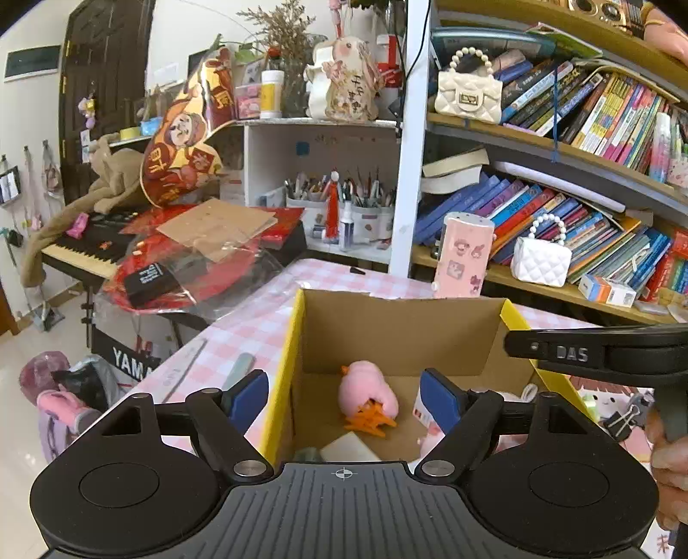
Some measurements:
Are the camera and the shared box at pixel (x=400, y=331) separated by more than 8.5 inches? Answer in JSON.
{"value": true}
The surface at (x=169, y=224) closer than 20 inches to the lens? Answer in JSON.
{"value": false}
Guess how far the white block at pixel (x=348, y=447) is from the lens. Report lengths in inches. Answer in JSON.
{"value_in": 10.3}
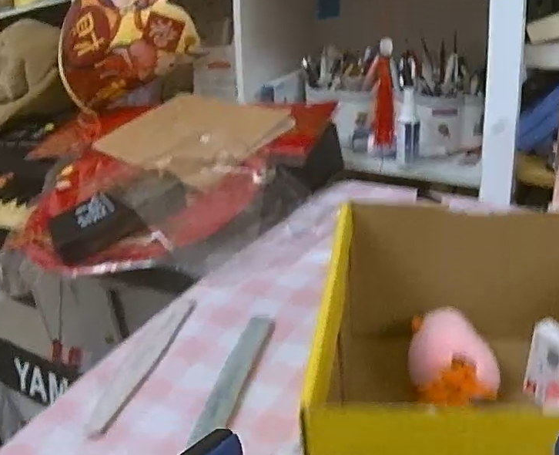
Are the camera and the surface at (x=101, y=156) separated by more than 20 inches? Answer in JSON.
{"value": true}
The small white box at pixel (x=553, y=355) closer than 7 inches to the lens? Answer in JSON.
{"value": false}
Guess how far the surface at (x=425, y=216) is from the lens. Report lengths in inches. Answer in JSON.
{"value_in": 15.5}
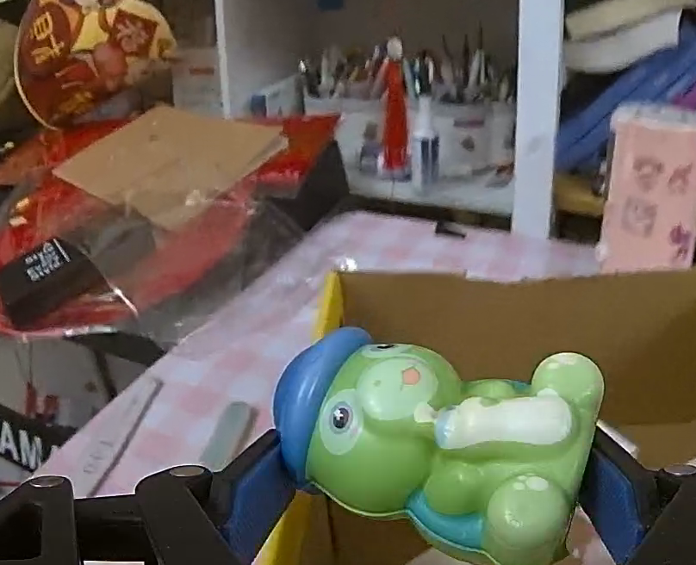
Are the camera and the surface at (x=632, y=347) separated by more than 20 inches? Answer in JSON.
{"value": false}
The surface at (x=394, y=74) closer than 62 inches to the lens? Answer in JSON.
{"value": true}
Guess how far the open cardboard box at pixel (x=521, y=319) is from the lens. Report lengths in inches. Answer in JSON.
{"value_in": 13.8}
